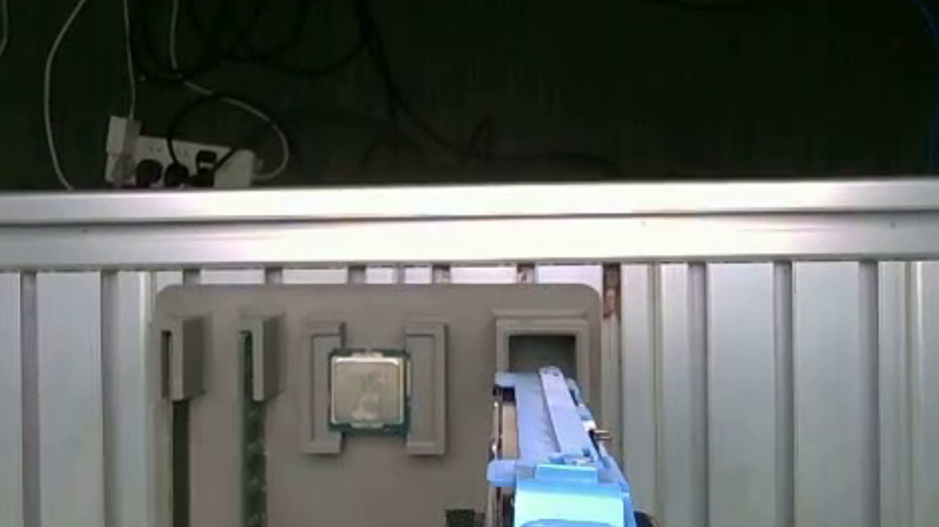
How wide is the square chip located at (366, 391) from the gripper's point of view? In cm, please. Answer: roughly 3.6 centimeters
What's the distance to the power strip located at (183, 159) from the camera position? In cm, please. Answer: Close to 121.7 centimeters.
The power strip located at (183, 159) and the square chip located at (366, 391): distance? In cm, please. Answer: It comes to 98.2 centimeters.
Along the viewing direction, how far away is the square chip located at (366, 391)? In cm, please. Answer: It's about 35.5 centimeters away.
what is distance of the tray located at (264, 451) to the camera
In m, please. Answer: Around 0.364 meters.
